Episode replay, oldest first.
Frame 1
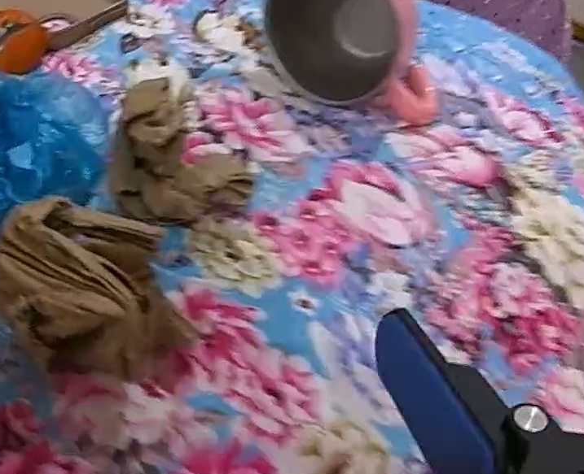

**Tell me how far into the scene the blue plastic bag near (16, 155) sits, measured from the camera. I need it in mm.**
125 millimetres

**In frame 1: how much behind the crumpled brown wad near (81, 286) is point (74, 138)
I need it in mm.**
44 millimetres

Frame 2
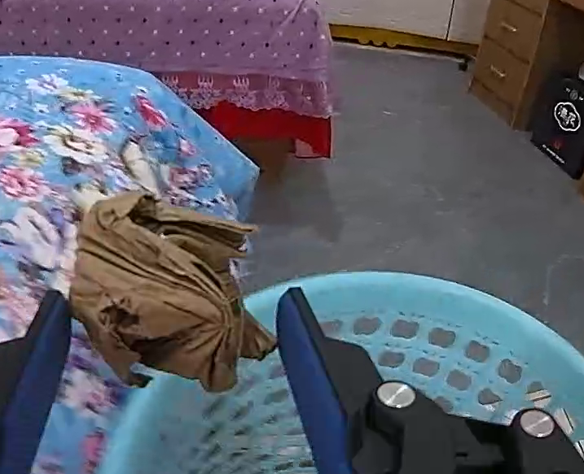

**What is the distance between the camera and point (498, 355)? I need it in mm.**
261 millimetres

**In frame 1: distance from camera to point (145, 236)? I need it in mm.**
133 millimetres

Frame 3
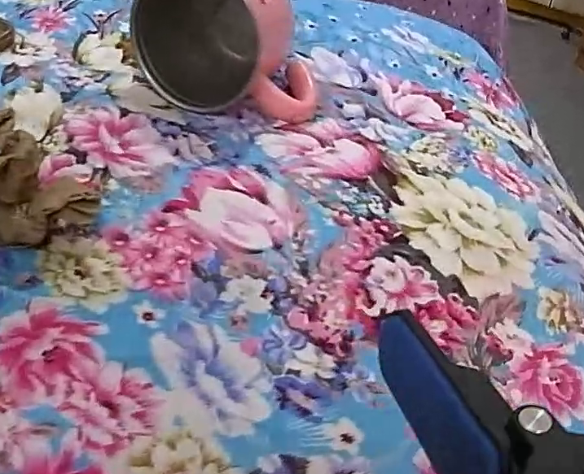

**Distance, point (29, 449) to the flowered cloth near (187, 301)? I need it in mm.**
72 millimetres

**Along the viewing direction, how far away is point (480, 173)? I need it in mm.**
237 millimetres

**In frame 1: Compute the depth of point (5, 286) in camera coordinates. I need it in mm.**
110 millimetres

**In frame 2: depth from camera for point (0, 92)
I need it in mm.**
343 millimetres

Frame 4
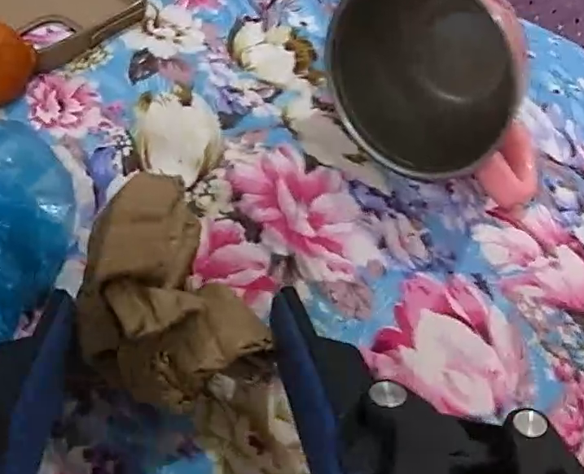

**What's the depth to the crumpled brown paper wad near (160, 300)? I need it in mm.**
95 millimetres

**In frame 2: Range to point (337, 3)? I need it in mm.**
2276 millimetres

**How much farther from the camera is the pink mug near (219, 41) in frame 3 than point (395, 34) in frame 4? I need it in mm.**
69 millimetres

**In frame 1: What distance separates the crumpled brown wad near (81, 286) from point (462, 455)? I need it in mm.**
91 millimetres

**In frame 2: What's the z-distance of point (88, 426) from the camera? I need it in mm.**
173 millimetres

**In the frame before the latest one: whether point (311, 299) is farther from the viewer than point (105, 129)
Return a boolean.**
False

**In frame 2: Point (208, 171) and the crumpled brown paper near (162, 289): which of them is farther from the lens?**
Point (208, 171)

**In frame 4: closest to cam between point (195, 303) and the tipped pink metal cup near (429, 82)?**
Point (195, 303)

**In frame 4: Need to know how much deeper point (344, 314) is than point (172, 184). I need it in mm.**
41 millimetres

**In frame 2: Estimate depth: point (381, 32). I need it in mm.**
2407 millimetres

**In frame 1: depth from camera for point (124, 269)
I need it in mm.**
129 millimetres

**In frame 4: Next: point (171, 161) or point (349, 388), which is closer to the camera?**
Point (349, 388)

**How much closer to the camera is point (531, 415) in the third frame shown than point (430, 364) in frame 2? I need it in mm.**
206 millimetres

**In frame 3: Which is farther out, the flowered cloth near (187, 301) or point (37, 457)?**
The flowered cloth near (187, 301)

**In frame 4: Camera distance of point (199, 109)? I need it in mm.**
186 millimetres

